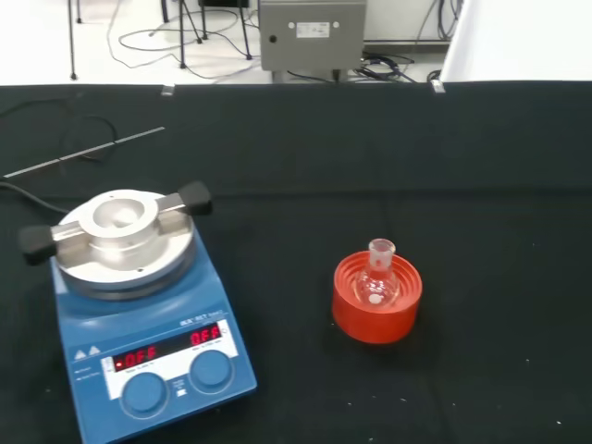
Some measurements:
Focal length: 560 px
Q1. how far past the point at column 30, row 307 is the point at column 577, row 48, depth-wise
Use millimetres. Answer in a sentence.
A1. Subtracting the depth of the point at column 30, row 307 from that of the point at column 577, row 48 gives 776 mm.

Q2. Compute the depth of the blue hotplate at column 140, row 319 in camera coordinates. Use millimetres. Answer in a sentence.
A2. The blue hotplate at column 140, row 319 is at a depth of 555 mm.

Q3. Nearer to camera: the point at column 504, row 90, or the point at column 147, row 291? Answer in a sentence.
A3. In the depth comparison of the point at column 504, row 90 and the point at column 147, row 291, the closer one is the point at column 147, row 291.

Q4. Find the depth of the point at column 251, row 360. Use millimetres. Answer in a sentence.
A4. The depth at the point at column 251, row 360 is 589 mm.

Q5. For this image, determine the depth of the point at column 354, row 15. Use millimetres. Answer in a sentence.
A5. The camera is separated from the point at column 354, row 15 by 2358 mm.

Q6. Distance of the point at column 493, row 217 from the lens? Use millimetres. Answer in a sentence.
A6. The z-distance from the camera to the point at column 493, row 217 is 775 mm.

